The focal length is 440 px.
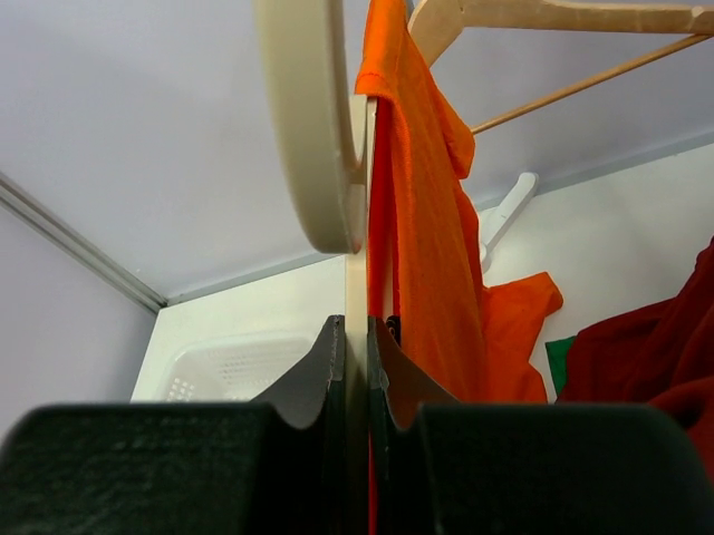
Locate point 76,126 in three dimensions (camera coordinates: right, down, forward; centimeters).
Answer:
(-41.7, -21.4, 63.2)

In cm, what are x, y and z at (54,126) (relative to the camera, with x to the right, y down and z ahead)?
(-44.9, -21.3, 63.1)

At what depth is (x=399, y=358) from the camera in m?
0.106

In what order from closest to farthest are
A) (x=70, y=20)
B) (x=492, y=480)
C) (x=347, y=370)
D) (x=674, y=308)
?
1. (x=492, y=480)
2. (x=347, y=370)
3. (x=674, y=308)
4. (x=70, y=20)

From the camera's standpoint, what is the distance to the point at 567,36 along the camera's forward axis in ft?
1.835

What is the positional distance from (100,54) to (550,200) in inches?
26.71

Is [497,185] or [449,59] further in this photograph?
[497,185]

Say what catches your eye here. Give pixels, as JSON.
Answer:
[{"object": "shirt", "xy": [430, 223]}, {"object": "cream hanger", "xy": [307, 112]}]

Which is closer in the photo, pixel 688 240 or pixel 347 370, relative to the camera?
pixel 347 370

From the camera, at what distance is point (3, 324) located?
669 mm

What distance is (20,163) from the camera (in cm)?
67.8

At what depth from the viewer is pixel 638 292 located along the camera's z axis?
55.8 cm

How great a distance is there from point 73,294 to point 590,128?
92.8 cm

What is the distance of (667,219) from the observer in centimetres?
60.4

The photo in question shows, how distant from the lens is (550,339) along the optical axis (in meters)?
0.566

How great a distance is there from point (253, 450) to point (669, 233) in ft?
2.310

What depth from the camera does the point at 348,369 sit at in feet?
0.385

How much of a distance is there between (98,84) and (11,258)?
1.108 ft
